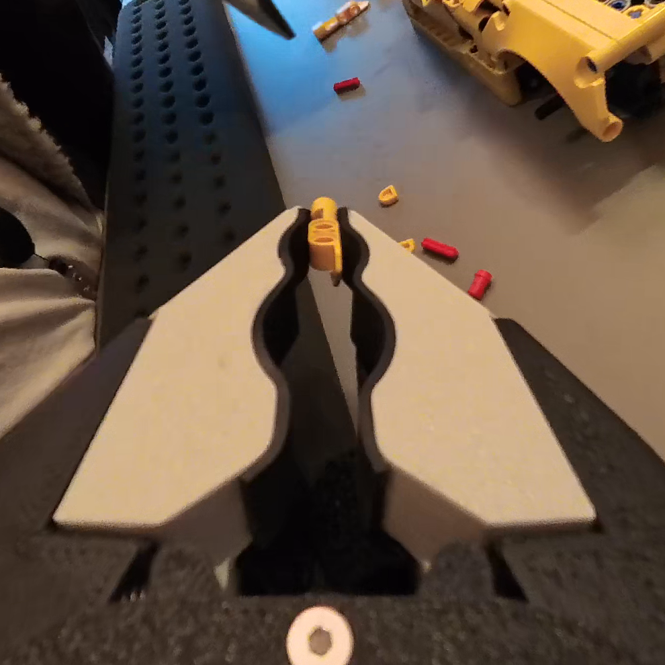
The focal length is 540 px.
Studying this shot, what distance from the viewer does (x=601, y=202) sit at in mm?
181

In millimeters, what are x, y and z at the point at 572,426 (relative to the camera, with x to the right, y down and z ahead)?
(34, 13, 78)

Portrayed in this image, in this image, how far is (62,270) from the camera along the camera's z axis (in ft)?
0.936

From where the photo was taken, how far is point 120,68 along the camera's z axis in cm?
39.8

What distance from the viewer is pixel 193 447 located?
0.075 meters

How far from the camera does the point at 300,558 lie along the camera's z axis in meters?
0.162

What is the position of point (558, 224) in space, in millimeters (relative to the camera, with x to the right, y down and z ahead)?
(79, -39, 186)

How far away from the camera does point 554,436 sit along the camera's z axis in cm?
7.6

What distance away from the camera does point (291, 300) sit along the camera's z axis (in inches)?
4.19

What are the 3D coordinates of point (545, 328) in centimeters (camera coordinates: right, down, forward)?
(6.8, -0.2, 17.3)

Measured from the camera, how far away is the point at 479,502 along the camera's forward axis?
69 millimetres

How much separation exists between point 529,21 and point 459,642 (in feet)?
0.605

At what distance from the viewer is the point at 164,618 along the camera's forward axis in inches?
2.16

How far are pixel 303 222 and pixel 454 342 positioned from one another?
1.95 inches
